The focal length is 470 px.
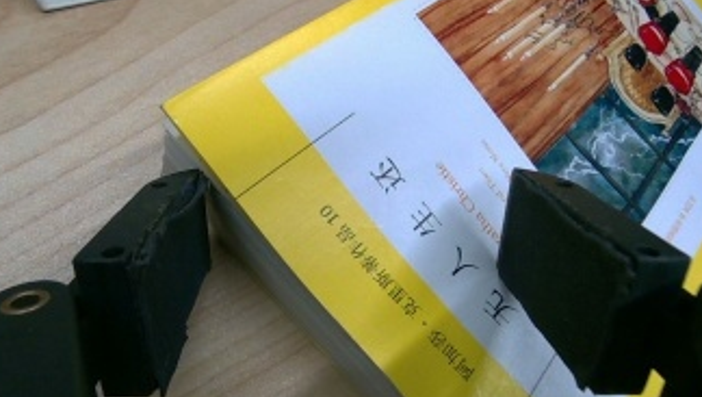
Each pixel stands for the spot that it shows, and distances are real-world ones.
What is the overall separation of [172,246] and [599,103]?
0.121 metres

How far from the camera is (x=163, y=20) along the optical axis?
0.133 metres

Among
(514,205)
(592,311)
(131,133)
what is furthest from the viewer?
(131,133)

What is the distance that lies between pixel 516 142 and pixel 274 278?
2.55 inches

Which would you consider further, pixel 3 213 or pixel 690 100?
pixel 690 100

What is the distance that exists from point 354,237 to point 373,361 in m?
0.023

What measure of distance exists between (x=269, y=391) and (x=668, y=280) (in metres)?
0.074

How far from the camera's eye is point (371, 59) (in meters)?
0.106

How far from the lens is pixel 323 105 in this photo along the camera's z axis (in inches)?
3.84

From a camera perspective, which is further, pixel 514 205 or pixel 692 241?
pixel 692 241

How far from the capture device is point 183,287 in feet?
0.249

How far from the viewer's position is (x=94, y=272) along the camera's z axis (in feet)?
0.196

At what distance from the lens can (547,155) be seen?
11.6 cm

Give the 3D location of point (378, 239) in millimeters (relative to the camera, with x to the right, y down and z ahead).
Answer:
(5, 8, 92)

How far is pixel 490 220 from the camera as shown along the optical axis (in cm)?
10.3

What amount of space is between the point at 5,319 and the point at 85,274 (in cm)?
1.1

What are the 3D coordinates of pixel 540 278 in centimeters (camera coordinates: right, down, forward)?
(3.4, 1.4, 8.5)

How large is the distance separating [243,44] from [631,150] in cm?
11.2

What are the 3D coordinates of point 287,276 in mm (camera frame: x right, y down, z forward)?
(-12, 15, 88)

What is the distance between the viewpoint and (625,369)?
70 millimetres

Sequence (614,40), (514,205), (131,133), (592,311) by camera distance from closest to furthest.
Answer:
(592,311) → (514,205) → (131,133) → (614,40)

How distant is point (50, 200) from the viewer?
3.96 inches

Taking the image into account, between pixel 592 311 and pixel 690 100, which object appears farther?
pixel 690 100
